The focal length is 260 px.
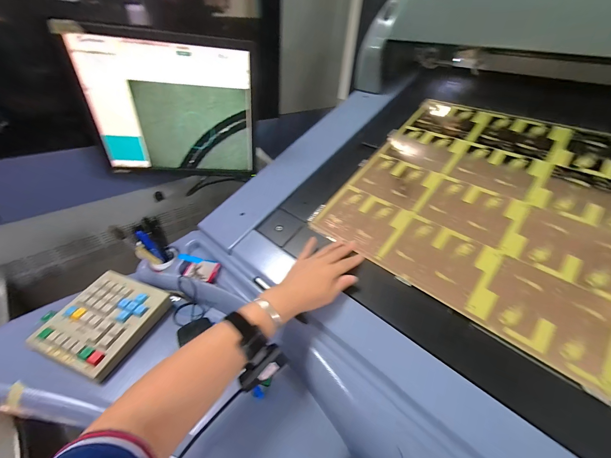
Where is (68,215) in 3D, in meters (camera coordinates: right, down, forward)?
(-0.668, -0.039, 0.737)

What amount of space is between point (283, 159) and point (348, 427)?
1.822 feet

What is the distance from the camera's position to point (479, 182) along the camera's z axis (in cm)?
51.2

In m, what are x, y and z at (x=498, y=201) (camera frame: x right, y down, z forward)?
(0.353, -0.050, 0.477)

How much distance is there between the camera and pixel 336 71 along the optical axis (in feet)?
3.928

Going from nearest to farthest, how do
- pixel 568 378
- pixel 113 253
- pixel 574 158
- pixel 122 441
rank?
pixel 122 441, pixel 568 378, pixel 574 158, pixel 113 253

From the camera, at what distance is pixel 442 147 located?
58.9 cm

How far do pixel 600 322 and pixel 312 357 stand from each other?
0.391 meters

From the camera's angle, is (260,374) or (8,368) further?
(8,368)

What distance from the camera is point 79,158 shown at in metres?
0.661

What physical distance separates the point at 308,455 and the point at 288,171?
537mm

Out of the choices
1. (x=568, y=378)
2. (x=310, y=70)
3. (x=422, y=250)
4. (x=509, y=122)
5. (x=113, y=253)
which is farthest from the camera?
(x=310, y=70)

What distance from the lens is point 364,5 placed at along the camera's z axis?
0.941m

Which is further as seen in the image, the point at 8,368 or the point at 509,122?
the point at 509,122

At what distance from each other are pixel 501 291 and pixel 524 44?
0.955 m

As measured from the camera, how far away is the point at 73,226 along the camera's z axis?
76.0 cm

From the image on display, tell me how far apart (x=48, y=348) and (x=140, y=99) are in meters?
0.489

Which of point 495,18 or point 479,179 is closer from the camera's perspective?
point 479,179

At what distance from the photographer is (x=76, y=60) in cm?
50.5

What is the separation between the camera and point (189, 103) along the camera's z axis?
0.587 meters

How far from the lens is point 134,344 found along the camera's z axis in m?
0.439

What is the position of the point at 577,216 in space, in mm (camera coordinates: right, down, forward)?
(449, -21, 432)

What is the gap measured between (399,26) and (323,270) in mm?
660
